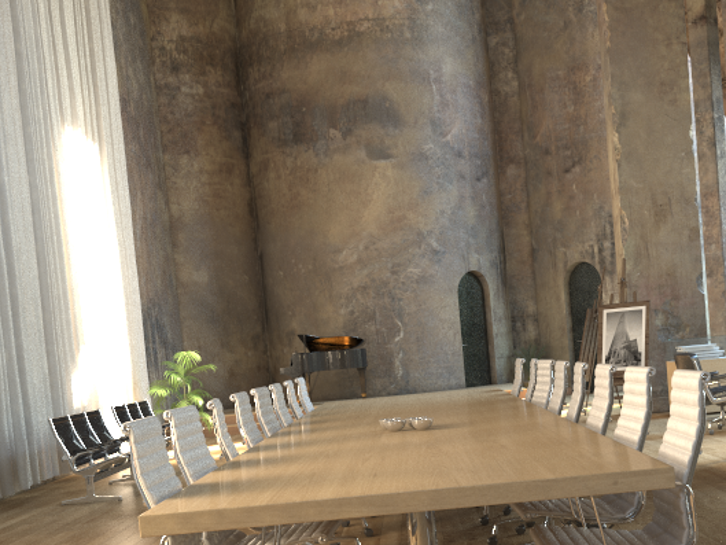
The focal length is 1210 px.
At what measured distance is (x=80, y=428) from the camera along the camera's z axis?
12437 millimetres

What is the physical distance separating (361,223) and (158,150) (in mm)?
3961

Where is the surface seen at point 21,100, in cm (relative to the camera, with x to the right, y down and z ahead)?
(-388, -191, 1466)

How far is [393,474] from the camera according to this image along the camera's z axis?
4071 mm

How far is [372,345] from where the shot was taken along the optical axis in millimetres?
23160

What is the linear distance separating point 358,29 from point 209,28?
312 cm

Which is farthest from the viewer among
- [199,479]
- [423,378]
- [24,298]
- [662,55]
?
[423,378]

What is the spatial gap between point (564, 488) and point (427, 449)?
4.82ft

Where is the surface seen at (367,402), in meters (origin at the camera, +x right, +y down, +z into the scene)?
(0.03, 1.11, 10.25)

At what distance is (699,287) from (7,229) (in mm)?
9018

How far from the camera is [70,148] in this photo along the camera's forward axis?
16.5 m

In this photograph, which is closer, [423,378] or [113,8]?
[113,8]

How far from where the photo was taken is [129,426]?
3.99 metres

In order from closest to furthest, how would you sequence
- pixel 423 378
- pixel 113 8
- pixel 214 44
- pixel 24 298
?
pixel 24 298, pixel 113 8, pixel 423 378, pixel 214 44

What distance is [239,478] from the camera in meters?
4.46

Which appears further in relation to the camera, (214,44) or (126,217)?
(214,44)

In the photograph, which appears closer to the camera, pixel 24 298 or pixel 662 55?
pixel 24 298

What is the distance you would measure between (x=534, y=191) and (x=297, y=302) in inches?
211

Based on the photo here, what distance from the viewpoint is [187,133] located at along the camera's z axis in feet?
78.9

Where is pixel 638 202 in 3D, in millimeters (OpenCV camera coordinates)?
(3810, -971, 16668)

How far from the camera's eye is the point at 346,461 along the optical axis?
4.72 meters

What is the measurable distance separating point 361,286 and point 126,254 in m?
5.72

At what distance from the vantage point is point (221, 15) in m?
25.1
